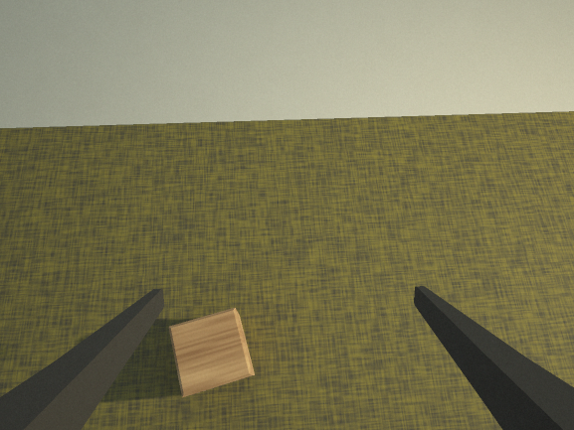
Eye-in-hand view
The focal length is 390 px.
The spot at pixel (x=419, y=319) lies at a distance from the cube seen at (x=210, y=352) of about 14 centimetres.
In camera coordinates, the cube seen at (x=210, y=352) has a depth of 20 centimetres.
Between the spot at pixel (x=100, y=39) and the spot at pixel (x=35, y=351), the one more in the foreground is the spot at pixel (x=35, y=351).
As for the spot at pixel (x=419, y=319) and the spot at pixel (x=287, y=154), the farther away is the spot at pixel (x=287, y=154).
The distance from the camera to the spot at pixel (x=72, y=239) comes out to 26 centimetres.
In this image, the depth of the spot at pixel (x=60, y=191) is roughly 28 centimetres.
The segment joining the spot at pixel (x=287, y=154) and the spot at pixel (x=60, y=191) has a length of 16 centimetres.
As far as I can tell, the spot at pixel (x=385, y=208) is 28 centimetres from the camera.
